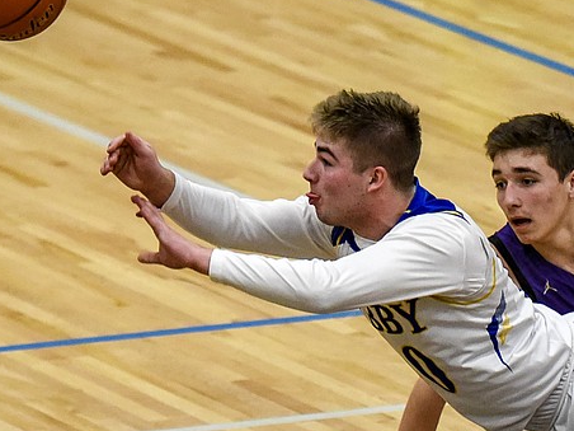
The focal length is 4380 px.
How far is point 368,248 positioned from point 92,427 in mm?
2924

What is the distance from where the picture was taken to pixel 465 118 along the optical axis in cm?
1916

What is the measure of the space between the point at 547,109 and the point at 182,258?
983cm

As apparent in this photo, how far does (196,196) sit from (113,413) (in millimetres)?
2441

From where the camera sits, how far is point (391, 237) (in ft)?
34.4

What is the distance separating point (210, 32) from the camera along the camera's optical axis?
21.0 metres

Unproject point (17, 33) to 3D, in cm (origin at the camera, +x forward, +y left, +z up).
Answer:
(1290, 79, 53)

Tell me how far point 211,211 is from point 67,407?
243cm

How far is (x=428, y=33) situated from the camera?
2133 cm

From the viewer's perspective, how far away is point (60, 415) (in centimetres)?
1330

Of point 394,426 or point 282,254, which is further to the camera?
point 394,426

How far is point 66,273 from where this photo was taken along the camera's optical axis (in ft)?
50.7

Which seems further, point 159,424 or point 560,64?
point 560,64

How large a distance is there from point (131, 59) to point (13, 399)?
22.1 ft

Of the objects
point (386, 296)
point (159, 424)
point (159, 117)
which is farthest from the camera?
point (159, 117)

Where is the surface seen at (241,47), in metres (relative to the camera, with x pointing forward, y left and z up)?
(20.59, 0.21, 0.79)

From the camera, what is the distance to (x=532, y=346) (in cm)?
1094

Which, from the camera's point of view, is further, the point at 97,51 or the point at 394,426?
the point at 97,51

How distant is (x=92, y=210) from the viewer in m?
16.6

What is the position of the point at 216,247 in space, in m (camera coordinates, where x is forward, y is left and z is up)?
(12.51, 0.20, -0.09)

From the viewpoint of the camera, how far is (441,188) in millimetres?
17382

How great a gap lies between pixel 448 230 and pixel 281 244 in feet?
3.11

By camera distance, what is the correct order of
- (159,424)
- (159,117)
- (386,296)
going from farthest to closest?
(159,117)
(159,424)
(386,296)
